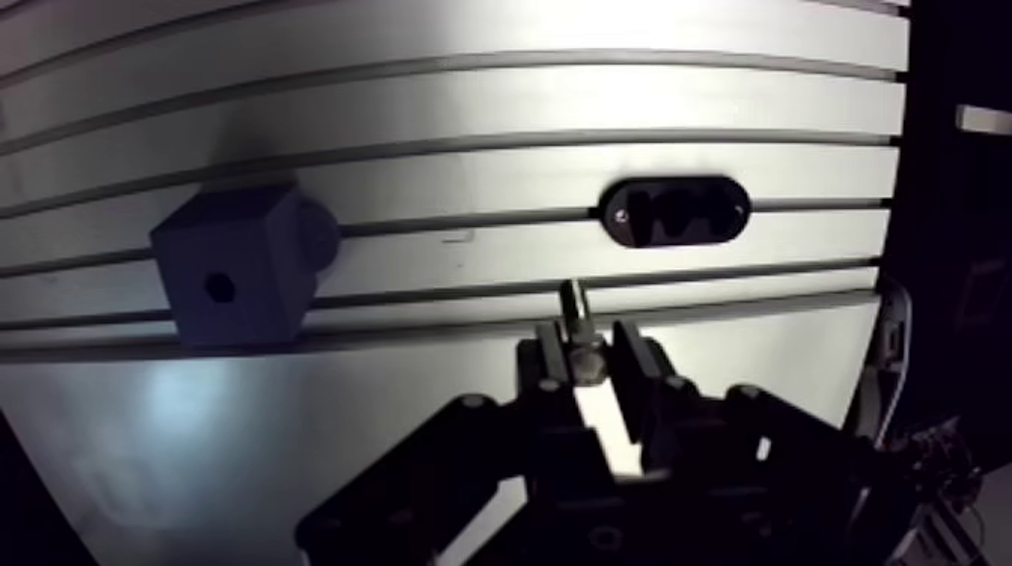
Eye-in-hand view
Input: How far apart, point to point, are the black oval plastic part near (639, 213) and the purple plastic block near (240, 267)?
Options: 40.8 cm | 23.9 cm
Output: 23.9 cm
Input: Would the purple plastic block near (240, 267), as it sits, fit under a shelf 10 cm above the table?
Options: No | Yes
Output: Yes
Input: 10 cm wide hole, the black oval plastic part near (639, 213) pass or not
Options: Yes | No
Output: Yes
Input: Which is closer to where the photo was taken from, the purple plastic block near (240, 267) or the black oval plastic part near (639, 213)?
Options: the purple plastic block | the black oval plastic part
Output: the purple plastic block
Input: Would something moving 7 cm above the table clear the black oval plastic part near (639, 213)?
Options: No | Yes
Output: Yes
